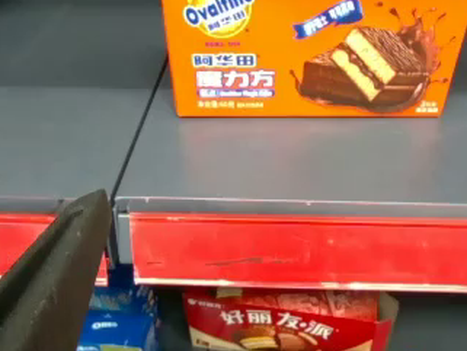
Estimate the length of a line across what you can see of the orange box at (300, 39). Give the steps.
True size ≈ 18.5 cm
Edge pixels: (166, 39), (463, 39)
Size in the image = 463 - 166 = 297 px
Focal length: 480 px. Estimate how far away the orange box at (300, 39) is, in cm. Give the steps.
Depth = focal length · true size / size in the image = 480 · 18.5 / 297 = 29.9 cm
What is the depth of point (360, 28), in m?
0.300
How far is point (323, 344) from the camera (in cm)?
59.5
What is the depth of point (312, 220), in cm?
26.6
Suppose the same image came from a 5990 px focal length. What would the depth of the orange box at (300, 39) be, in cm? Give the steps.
Depth = focal length · true size / size in the image = 5990 · 18.5 / 297 = 373.1 cm
